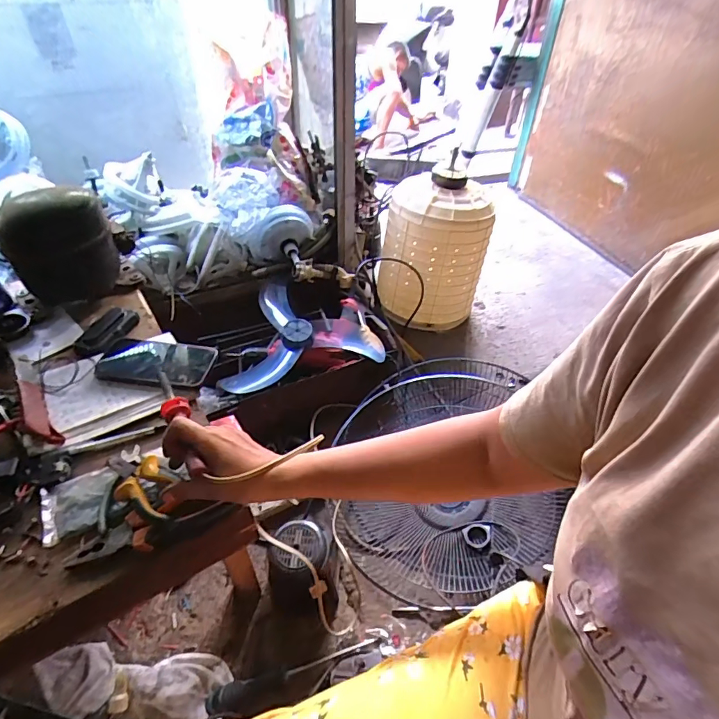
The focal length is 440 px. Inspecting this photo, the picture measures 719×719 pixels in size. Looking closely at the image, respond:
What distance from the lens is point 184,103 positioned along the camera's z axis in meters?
1.14

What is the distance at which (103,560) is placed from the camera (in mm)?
460

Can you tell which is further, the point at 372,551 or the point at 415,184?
the point at 415,184

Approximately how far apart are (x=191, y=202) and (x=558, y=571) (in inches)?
39.29

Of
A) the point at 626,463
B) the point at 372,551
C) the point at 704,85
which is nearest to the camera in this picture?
the point at 626,463

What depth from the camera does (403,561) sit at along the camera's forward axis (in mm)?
765

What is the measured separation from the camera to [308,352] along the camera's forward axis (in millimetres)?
961

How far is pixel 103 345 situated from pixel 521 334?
106.1 cm

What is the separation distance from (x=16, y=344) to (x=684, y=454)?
0.85 metres

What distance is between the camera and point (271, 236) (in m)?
1.01

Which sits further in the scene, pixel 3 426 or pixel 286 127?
pixel 286 127

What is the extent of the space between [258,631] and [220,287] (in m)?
0.72

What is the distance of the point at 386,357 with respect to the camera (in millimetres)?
978

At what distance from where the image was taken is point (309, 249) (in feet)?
3.59

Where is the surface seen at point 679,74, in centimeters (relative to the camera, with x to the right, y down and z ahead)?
(83.8, -74.8, 116.6)

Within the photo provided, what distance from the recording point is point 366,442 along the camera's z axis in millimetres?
470

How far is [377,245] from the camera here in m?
1.34

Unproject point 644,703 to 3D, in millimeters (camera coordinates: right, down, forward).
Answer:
(128, 155, 200)

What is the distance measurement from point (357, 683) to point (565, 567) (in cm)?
23.7

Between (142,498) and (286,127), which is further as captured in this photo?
(286,127)

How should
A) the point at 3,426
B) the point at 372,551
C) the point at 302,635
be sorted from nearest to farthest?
the point at 3,426 → the point at 302,635 → the point at 372,551

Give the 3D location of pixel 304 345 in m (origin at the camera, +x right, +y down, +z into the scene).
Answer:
(-0.116, -0.028, 0.930)

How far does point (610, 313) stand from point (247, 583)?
0.64 metres
